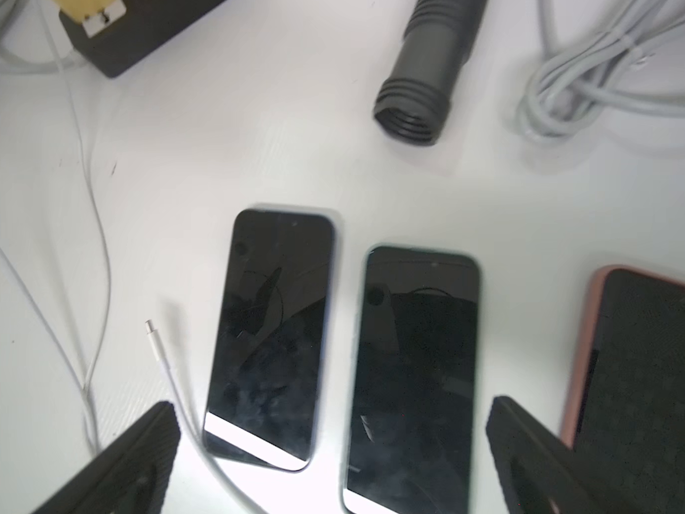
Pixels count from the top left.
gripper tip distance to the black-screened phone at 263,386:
133 millimeters.
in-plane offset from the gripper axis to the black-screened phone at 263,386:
44 millimeters to the left and 91 millimeters down.
